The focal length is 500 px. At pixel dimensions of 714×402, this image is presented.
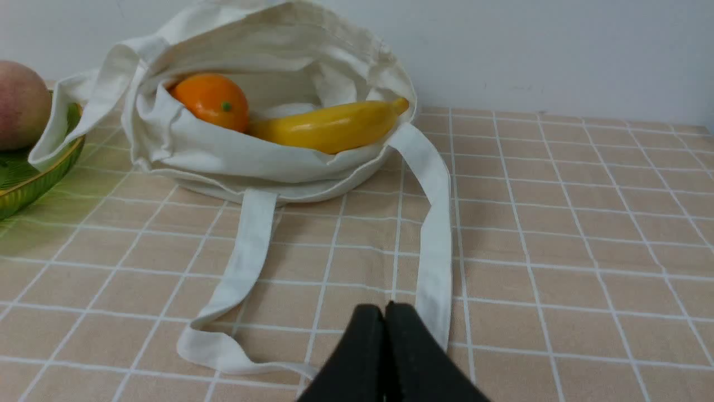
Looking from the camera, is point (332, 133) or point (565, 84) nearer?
point (332, 133)

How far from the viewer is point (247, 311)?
0.330 m

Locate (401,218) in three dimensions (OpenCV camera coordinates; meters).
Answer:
(0.037, 0.011, 0.421)

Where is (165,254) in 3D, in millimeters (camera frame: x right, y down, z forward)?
(-141, 36, 375)

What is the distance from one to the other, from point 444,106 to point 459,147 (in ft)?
0.343

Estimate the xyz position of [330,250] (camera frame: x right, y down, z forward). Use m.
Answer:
(-0.020, 0.034, 0.383)

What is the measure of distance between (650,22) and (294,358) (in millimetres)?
508

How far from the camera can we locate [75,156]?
1.444ft

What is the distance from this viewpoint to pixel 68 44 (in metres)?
0.577

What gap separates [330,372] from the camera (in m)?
0.080

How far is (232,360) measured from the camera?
0.291 meters

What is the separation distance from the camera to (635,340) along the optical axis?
0.327m

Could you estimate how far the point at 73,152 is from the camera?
1.416 ft

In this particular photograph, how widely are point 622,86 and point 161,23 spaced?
1.729 ft

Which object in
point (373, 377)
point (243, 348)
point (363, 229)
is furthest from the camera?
point (363, 229)

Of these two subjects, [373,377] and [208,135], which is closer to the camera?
[373,377]

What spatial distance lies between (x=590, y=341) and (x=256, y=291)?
22.0cm

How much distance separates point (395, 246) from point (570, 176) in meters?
0.217

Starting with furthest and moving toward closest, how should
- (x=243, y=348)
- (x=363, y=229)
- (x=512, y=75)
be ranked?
(x=512, y=75)
(x=363, y=229)
(x=243, y=348)

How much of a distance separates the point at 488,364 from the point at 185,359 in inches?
7.08

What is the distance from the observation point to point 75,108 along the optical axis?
0.456 meters

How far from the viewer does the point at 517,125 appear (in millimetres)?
586

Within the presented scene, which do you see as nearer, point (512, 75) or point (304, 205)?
point (304, 205)
